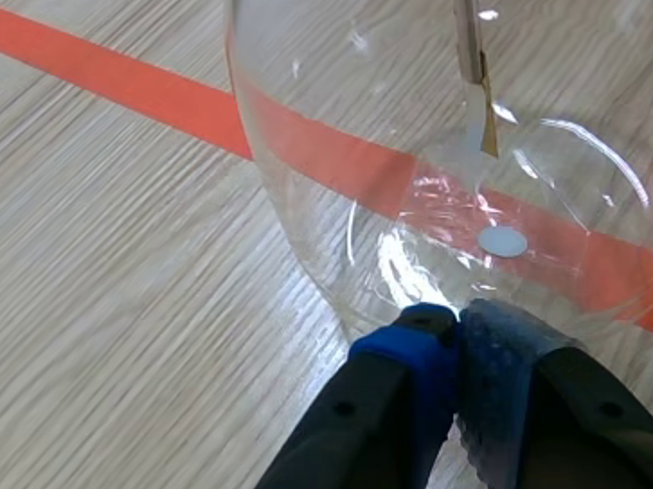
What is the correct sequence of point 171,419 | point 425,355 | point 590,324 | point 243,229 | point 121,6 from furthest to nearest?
point 121,6, point 243,229, point 171,419, point 590,324, point 425,355

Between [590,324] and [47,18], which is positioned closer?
[590,324]

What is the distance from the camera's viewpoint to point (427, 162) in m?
0.19

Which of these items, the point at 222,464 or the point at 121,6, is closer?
the point at 222,464

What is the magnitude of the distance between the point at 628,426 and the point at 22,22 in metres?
0.30

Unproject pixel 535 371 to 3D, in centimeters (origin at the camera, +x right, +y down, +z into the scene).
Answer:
(2.9, 1.8, 9.5)

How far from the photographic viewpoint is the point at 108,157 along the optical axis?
0.24 metres

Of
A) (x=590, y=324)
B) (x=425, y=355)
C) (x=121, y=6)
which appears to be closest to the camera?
(x=425, y=355)

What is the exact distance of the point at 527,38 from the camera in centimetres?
21.4

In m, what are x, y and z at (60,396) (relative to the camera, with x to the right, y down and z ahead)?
(-0.067, 0.039, 0.185)

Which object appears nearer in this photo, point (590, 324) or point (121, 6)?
point (590, 324)

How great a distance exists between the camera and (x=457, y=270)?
16.2cm

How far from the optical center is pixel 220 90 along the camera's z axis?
24.3 cm

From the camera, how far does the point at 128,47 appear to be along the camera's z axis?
0.902ft

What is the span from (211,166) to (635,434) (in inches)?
6.56

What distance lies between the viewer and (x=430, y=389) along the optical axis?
0.353 ft

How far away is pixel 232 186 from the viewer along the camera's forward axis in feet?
0.70

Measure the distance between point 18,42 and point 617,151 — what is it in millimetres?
237

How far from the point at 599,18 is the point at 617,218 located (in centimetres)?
7.8

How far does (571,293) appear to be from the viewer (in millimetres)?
154

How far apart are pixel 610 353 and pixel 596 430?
7.3cm

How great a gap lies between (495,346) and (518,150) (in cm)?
9.5

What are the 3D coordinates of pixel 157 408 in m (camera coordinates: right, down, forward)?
(-0.041, 0.040, 0.174)
